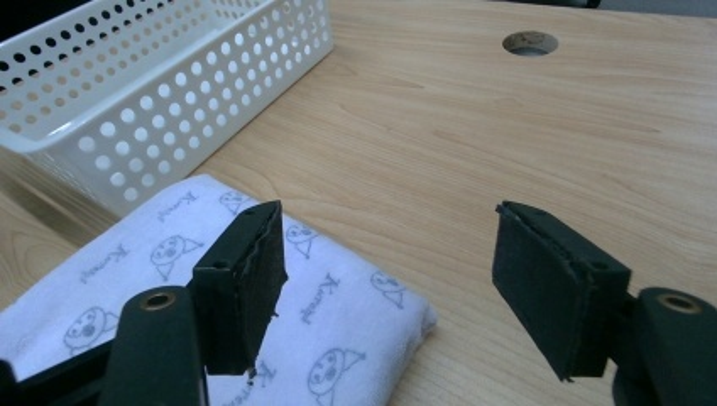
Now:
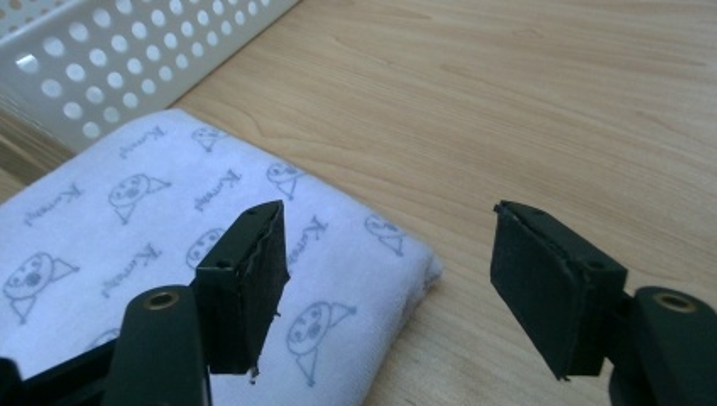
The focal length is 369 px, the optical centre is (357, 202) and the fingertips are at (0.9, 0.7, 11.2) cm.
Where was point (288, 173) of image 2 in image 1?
[304, 234]
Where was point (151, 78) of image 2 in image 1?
[182, 147]
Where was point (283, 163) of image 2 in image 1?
[299, 224]
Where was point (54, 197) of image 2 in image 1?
[105, 257]
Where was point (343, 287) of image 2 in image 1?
[354, 335]
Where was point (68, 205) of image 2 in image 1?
[116, 264]
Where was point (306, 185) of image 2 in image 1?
[320, 245]
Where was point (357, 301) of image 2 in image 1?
[366, 348]
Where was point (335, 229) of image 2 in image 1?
[346, 285]
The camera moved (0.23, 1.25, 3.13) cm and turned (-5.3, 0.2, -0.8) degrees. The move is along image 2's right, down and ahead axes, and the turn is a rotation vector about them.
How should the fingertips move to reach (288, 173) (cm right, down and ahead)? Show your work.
Same point in image 1: (304, 234)
Lens distortion: small
Without the rotation = (304, 234) rotated by (5.3, -0.2, 0.8) degrees = (303, 199)
Parallax in y = 199 - 173 = 26 px
Pixels from centre = 199 - 202 = -3 px
Depth = (focal length * move down - pixels from centre * move ahead) / parallax = (369 * 1.25 - (-3) * 3.13) / 26 = (461.25 - (-9.39)) / 26 = 470.64 / 26 = 18.1 cm
Right of the camera = (x - centre x) * depth / focal length = (288 - 357) * 18.1 / 369 = -3.4 cm
Down from the camera = (y - centre y) * depth / focal length = (173 - 202) * 18.1 / 369 = -1.4 cm
From the fingertips = (right, down, depth) - fingertips = (-3.4, -1.4, 18.1) - (0.9, 0.7, 11.2) = (-4.3, -2.1, 6.9) cm
Would the fingertips close on that exact spot? no
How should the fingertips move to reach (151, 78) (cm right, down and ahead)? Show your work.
Same point in image 1: (182, 147)
Lens distortion: small
Without the rotation = (182, 147) rotated by (5.3, -0.2, 0.8) degrees = (178, 109)
Parallax in y = 109 - 78 = 31 px
Pixels from centre = 109 - 202 = -93 px
Depth = (focal length * move down - pixels from centre * move ahead) / parallax = (369 * 1.25 - (-93) * 3.13) / 31 = (461.25 - (-291.09)) / 31 = 752.34 / 31 = 24.3 cm
Right of the camera = (x - centre x) * depth / focal length = (151 - 357) * 24.3 / 369 = -13.6 cm
Down from the camera = (y - centre y) * depth / focal length = (78 - 202) * 24.3 / 369 = -8.2 cm
From the fingertips = (right, down, depth) - fingertips = (-13.6, -8.2, 24.3) - (0.9, 0.7, 11.2) = (-14.5, -8.9, 13.1) cm
Would the fingertips close on that exact spot? no
